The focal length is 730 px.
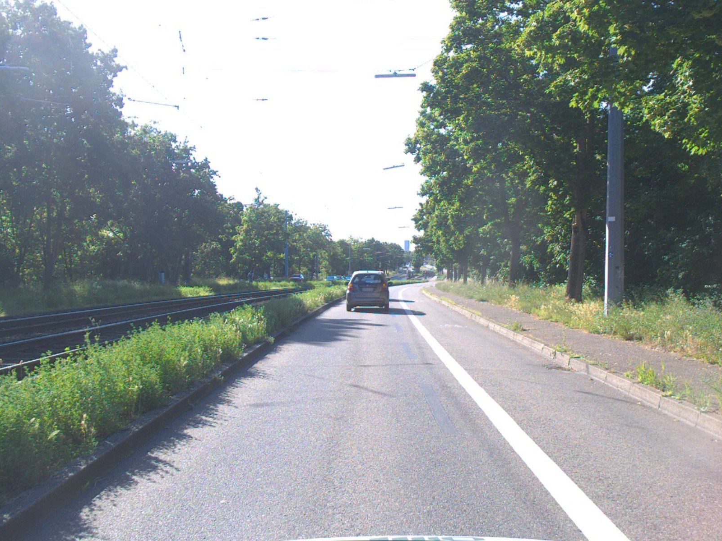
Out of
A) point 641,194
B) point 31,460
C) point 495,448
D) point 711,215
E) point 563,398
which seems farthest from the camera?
point 641,194

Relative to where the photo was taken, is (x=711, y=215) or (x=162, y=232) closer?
(x=711, y=215)

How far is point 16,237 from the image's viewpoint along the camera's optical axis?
5101cm

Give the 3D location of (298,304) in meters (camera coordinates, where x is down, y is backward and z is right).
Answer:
(0.98, -21.81, -1.85)

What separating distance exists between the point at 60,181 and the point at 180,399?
34.6m

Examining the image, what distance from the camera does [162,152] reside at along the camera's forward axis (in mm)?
56000

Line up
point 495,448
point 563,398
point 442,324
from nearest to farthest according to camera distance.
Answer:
point 495,448
point 563,398
point 442,324

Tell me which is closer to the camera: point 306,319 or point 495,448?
point 495,448

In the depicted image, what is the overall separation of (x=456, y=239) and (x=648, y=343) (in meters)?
34.0

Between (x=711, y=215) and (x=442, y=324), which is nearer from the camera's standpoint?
(x=442, y=324)

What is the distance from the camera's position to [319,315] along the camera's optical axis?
81.6ft

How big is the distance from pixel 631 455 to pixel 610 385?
4.24 meters

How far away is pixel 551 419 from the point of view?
765 cm

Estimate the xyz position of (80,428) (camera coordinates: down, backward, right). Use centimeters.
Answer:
(118, -580, -219)

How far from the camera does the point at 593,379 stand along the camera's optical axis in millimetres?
10731

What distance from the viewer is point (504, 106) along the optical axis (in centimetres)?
2292

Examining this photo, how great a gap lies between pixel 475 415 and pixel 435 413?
0.46 m

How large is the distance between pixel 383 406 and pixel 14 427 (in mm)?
4151

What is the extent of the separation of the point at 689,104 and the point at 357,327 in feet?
38.9

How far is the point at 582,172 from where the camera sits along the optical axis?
23.1m

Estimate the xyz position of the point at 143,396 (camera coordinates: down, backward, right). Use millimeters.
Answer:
(1177, -7256, -2132)

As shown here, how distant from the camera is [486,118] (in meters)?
21.6

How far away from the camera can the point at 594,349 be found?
1328 centimetres
